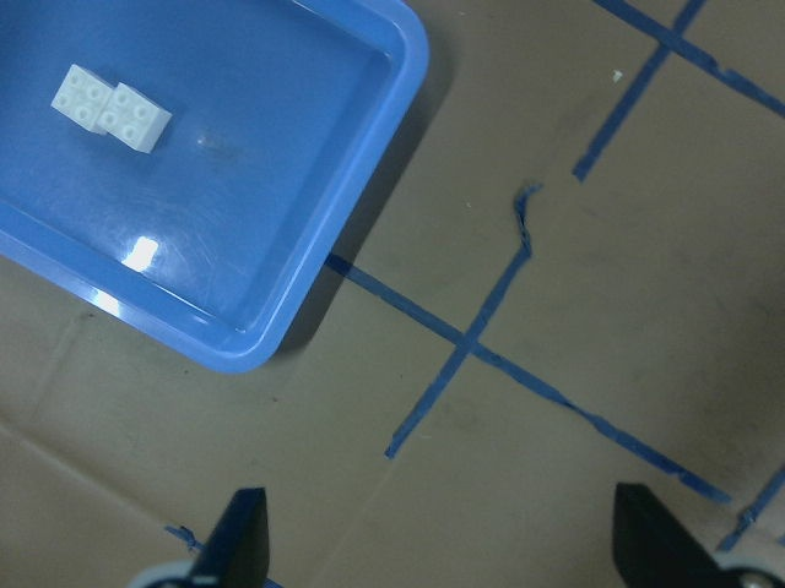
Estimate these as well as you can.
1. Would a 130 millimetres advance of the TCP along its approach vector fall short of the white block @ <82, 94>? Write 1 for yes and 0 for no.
1
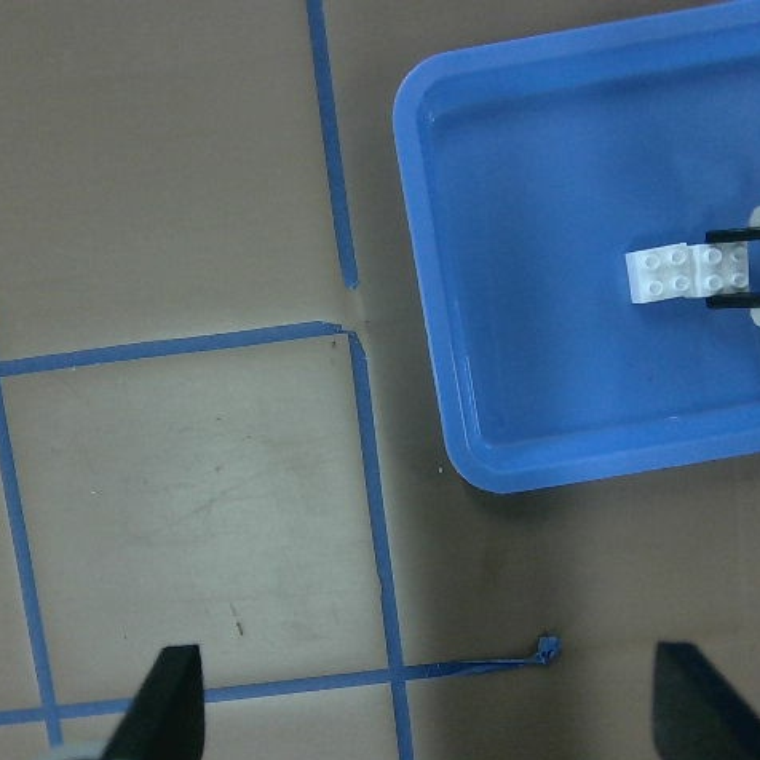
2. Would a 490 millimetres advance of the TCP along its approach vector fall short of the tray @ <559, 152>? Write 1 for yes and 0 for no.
0
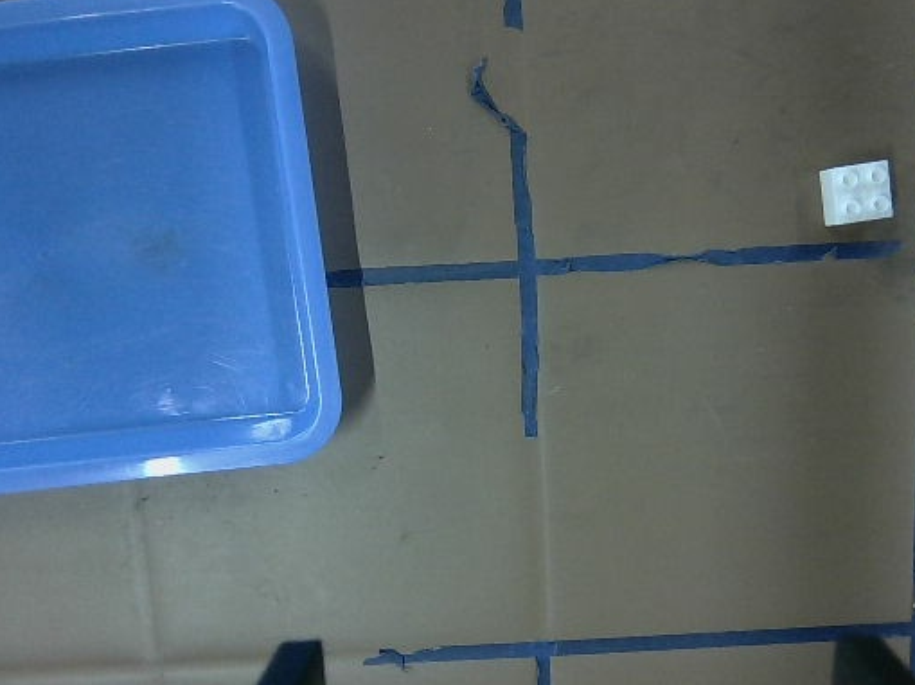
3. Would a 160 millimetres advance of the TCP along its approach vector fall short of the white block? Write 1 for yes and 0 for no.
1
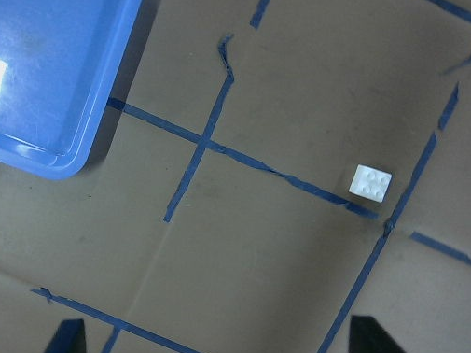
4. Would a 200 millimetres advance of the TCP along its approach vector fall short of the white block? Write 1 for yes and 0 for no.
1
